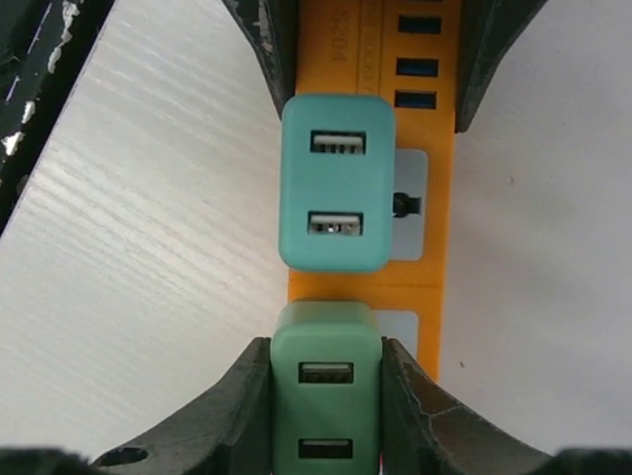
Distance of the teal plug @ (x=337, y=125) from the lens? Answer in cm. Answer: 12.4 cm
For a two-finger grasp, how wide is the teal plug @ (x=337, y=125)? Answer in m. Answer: 0.025 m
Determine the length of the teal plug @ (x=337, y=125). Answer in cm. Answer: 3.9 cm
